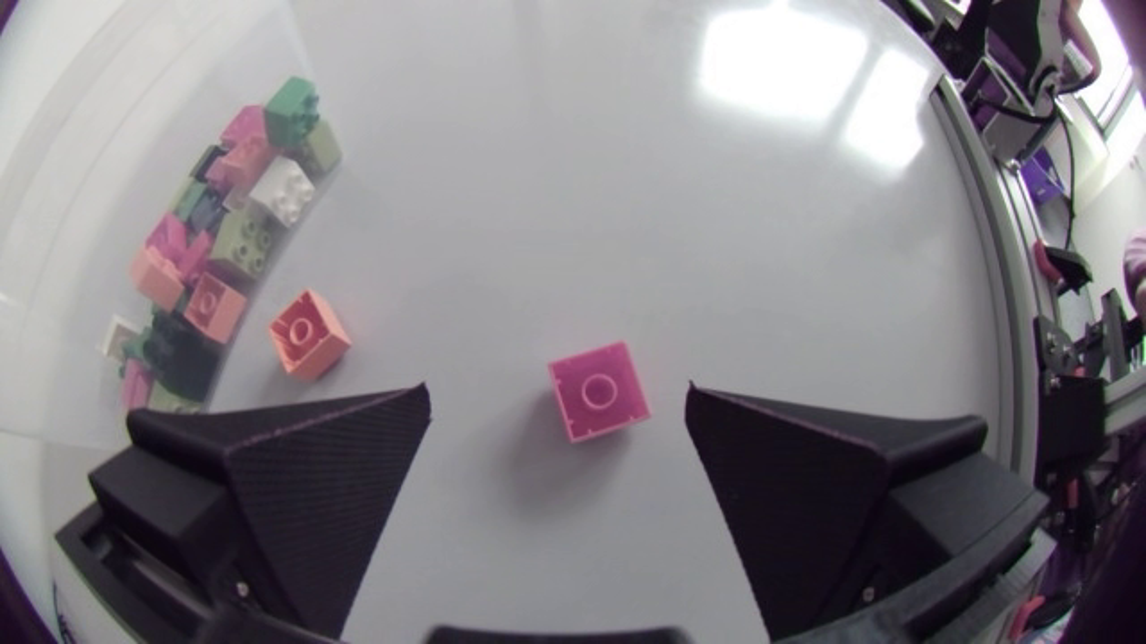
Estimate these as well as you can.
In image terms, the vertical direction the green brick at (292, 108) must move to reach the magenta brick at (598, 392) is down.
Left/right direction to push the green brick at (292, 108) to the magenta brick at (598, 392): right.
